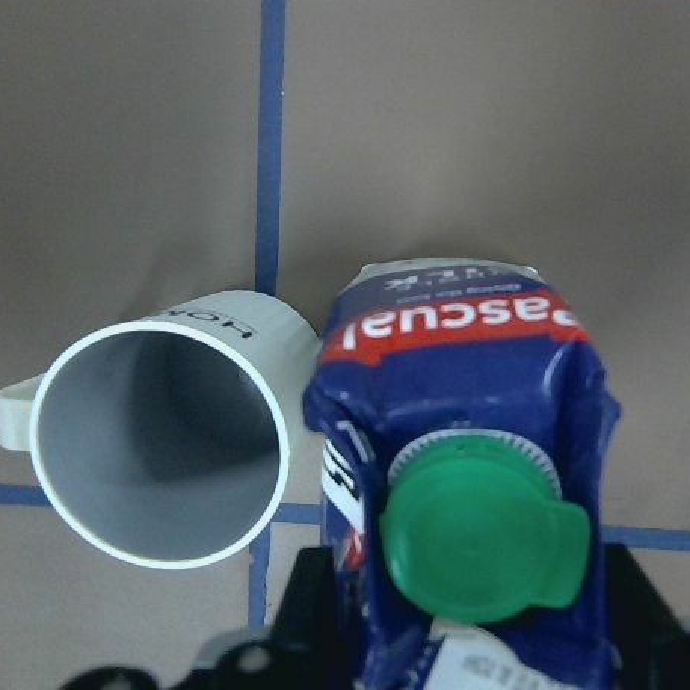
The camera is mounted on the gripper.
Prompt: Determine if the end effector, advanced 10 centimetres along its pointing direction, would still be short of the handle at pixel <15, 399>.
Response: no

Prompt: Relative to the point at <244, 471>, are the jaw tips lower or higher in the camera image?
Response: The jaw tips are lower in the camera image.

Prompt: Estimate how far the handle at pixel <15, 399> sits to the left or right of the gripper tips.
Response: For the handle at pixel <15, 399>: 14.4 centimetres left.

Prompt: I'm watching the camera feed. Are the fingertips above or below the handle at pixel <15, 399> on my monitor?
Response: The fingertips appear below the handle at pixel <15, 399> in the 2D image.

